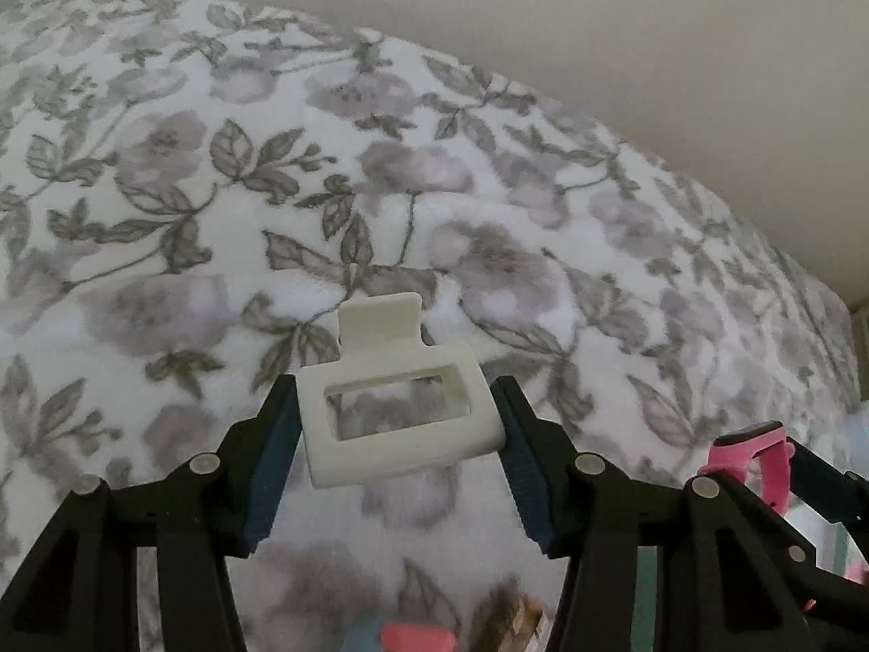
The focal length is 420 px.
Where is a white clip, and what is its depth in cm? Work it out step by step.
Position in the image: (385, 350)
Edges: (299, 402), (478, 367)
Apparent size = √((478 − 299)² + (402 − 367)²) = 182 px
Physical size ≈ 5.1 cm
Distance from the camera = focal length × physical size ÷ apparent size = 420 × 5.1 ÷ 182 = 11.8 cm
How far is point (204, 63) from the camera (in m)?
0.261
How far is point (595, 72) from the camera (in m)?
0.299
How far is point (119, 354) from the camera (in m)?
0.159
